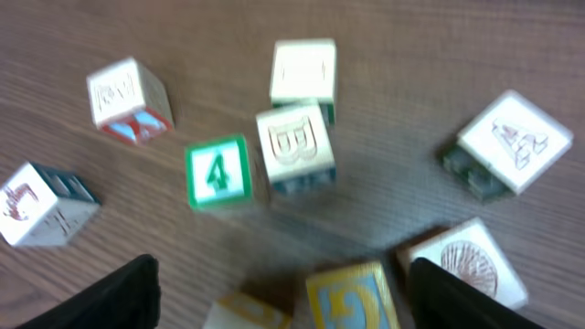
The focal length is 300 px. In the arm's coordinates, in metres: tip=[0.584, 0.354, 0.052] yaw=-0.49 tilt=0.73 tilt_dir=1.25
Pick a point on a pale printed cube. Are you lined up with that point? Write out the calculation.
Pale printed cube: at (299, 160)
Spot straight below the gripper: (305, 265)
Offset right in the picture ~ 0.001 m
Offset up in the picture ~ 0.043 m
Picture right, in the arm's axes = (cos(yaw), sin(yaw)) = (cos(-0.49), sin(-0.49)) = (0.882, -0.471)
Picture up, in the arm's axes = (-sin(yaw), cos(yaw)) = (0.471, 0.882)
Move = offset right * picture right + offset up * picture up = 0.001 * (0.882, -0.471) + 0.043 * (0.471, 0.882) = (0.021, 0.037) m
Goal = tip + move = (0.584, 0.354) + (0.021, 0.037) = (0.605, 0.391) m
Length of the move = sqrt(0.021**2 + 0.037**2) = 0.043 m
Lined up (within 0.02 m)? 0.043 >= 0.02, so no
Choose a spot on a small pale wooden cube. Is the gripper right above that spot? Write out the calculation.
Small pale wooden cube: at (239, 312)
Spot straight below the gripper: (305, 265)
Offset right in the picture ~ -0.024 m
Offset up in the picture ~ -0.017 m
Picture right, in the arm's axes = (cos(yaw), sin(yaw)) = (cos(-0.49), sin(-0.49)) = (0.882, -0.471)
Picture up, in the arm's axes = (-sin(yaw), cos(yaw)) = (0.471, 0.882)
Move = offset right * picture right + offset up * picture up = -0.024 * (0.882, -0.471) + (-0.017) * (0.471, 0.882) = (-0.029, -0.004) m
Goal = tip + move = (0.584, 0.354) + (-0.029, -0.004) = (0.555, 0.350) m
Length of the move = sqrt((-0.029)**2 + (-0.004)**2) = 0.029 m
Lined up (within 0.02 m)? 0.029 >= 0.02, so no
